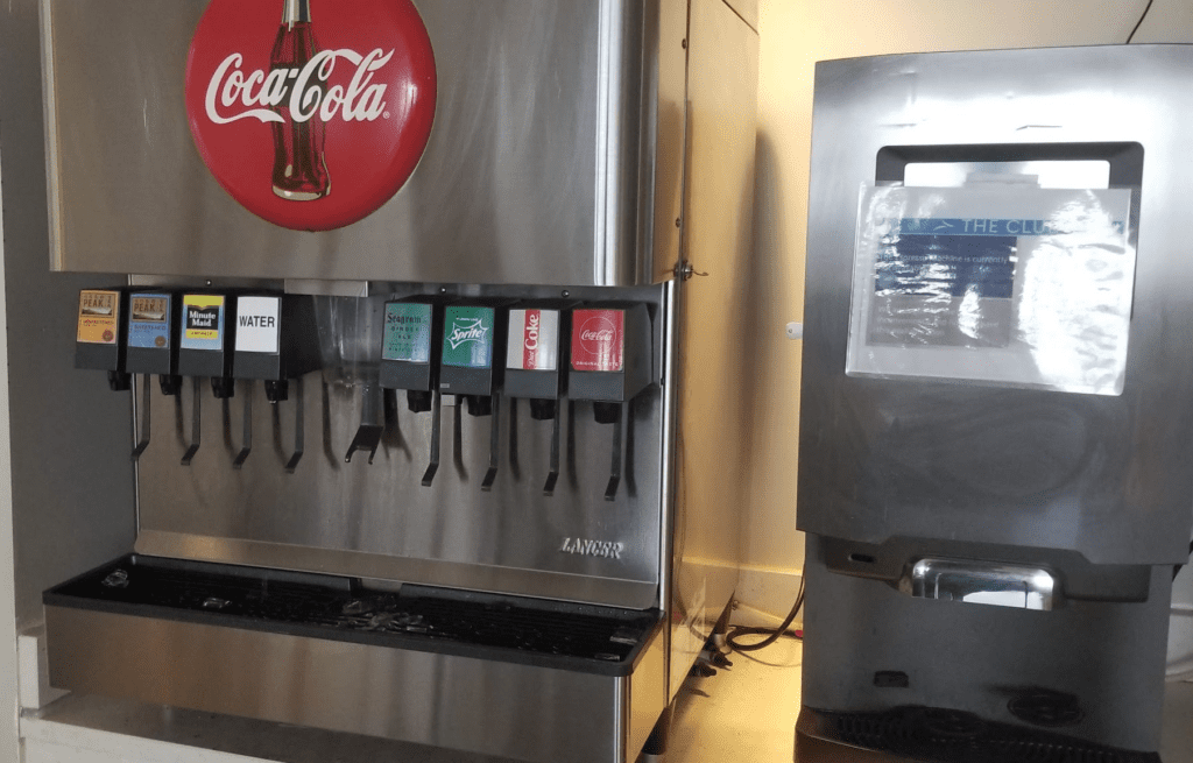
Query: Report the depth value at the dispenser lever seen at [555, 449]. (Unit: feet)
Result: From the viewpoint of this photo, the dispenser lever seen at [555, 449] is 6.8 feet away.
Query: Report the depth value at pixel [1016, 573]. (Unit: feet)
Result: From the viewpoint of this photo, pixel [1016, 573] is 6.1 feet away.
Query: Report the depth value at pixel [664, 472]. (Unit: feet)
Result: From the viewpoint of this photo, pixel [664, 472] is 6.7 feet away.
